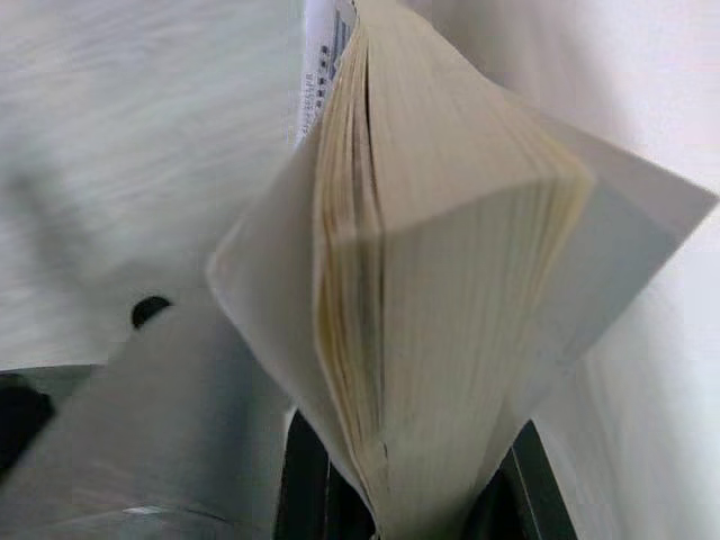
depth reading for the thick paperback book located at (450, 259): 59 millimetres
depth reading for point (414, 457): 60 millimetres
depth reading for point (119, 93): 624 millimetres
